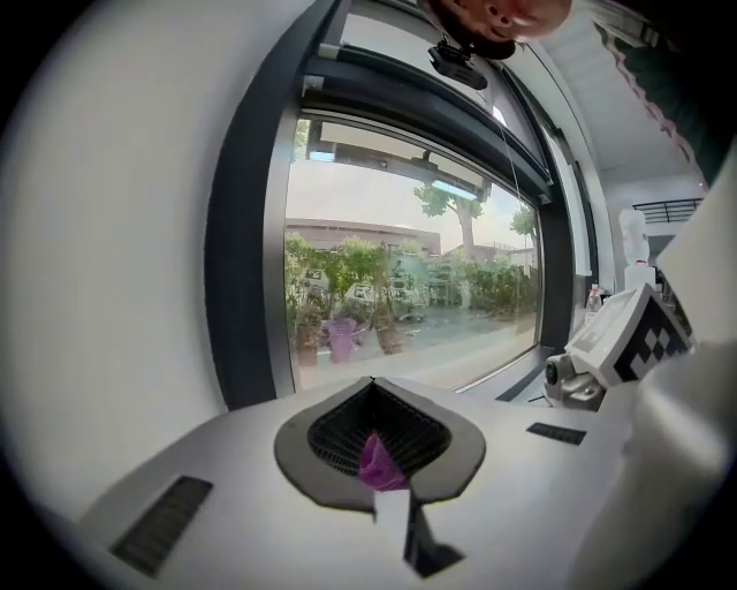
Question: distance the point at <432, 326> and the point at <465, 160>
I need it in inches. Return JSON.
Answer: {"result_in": 16.0}

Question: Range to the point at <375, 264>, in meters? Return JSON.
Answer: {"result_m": 0.304}

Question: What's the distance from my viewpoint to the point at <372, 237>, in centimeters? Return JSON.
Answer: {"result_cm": 29.9}

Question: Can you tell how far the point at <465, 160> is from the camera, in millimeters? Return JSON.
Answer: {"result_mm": 330}

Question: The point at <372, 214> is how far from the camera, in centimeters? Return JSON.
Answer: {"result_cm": 29.6}

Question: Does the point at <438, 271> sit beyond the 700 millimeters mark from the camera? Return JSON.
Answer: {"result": false}

